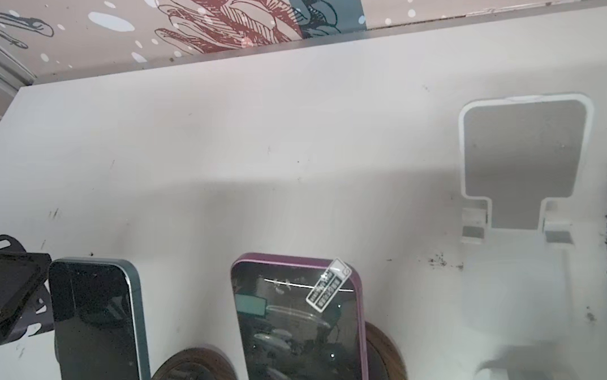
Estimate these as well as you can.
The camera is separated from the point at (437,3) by 41.5 centimetres.
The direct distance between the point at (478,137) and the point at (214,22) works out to 42.3 centimetres.
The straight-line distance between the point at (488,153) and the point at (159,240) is 33.3 centimetres.
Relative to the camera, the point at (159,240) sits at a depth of 41.5 centimetres.
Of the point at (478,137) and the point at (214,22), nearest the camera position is the point at (478,137).
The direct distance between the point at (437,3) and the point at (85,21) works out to 49.4 centimetres.
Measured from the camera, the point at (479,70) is 35.3 centimetres away.
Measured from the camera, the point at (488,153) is 21.5 centimetres away.
